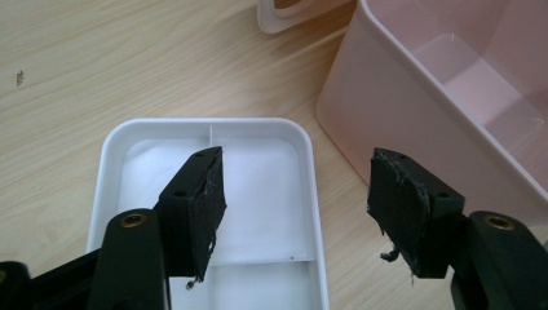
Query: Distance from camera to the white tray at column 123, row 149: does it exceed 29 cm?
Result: no
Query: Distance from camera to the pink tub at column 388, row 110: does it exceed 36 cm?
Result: no
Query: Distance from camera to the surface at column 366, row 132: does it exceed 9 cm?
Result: yes
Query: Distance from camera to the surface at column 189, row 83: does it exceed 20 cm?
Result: yes
